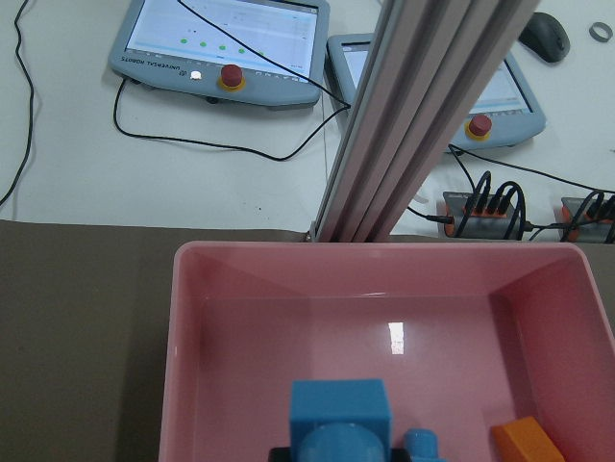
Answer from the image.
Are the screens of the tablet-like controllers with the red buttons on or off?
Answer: The screens are on.
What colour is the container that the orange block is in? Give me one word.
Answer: Pink
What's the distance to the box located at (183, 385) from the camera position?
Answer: Approximately 30.7 centimeters.
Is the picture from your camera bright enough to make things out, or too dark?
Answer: Bright enough
